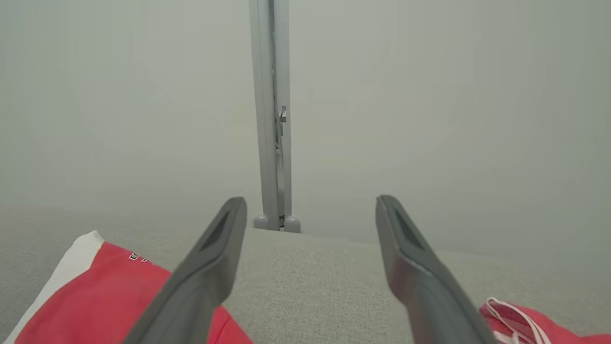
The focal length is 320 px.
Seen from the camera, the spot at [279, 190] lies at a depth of 730 millimetres.
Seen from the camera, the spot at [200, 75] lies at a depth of 679 millimetres.
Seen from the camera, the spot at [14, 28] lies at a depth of 748 millimetres.
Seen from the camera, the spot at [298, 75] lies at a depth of 638 millimetres.
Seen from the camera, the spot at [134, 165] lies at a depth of 790 millimetres.
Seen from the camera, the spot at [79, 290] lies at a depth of 273 millimetres.
